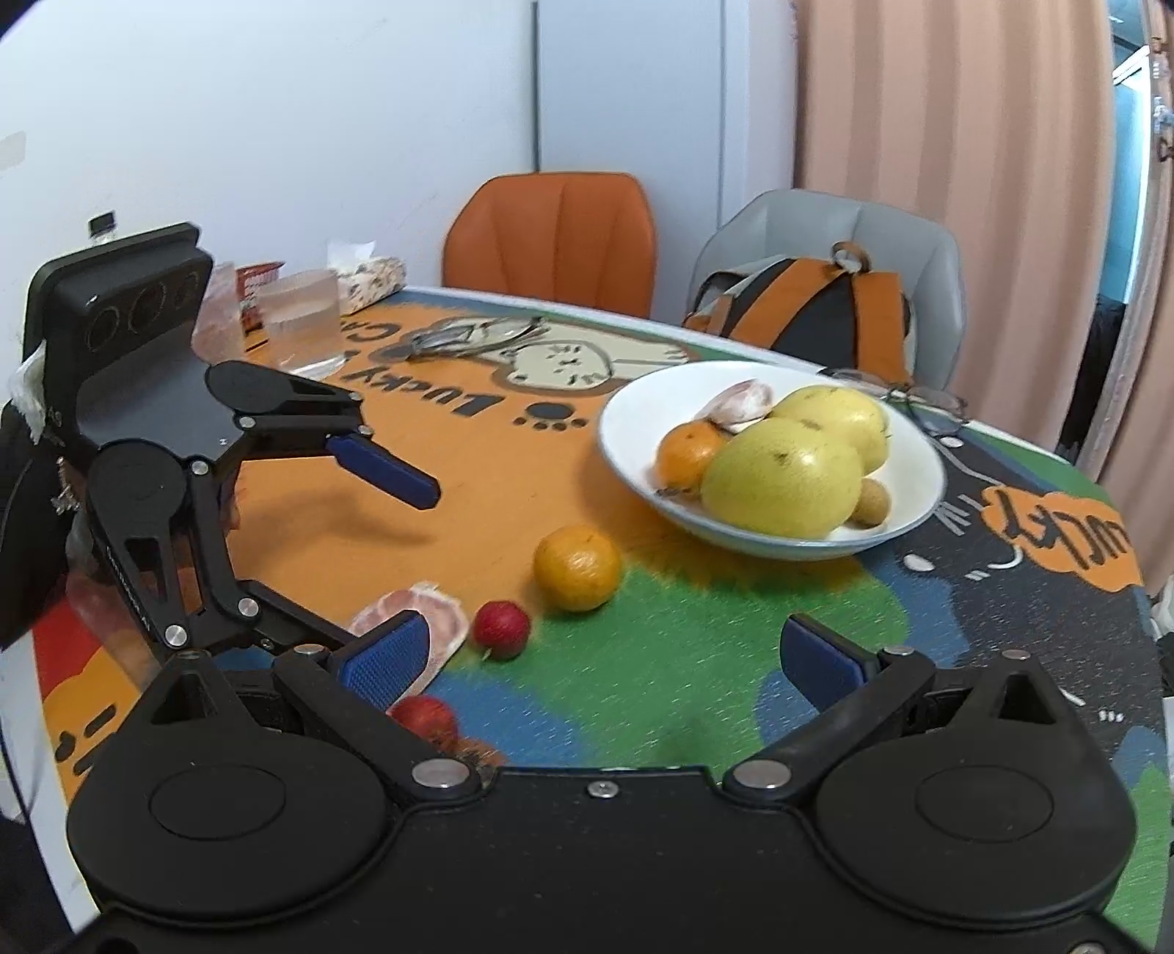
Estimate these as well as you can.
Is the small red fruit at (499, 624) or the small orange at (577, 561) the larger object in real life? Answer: the small orange
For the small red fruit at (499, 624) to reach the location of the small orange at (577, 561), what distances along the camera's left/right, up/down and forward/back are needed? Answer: 3.0cm to the right; 2.3cm up; 1.6cm forward
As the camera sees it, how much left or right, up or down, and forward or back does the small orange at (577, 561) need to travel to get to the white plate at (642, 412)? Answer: 3.6cm to the right; 7.8cm up; 11.8cm forward
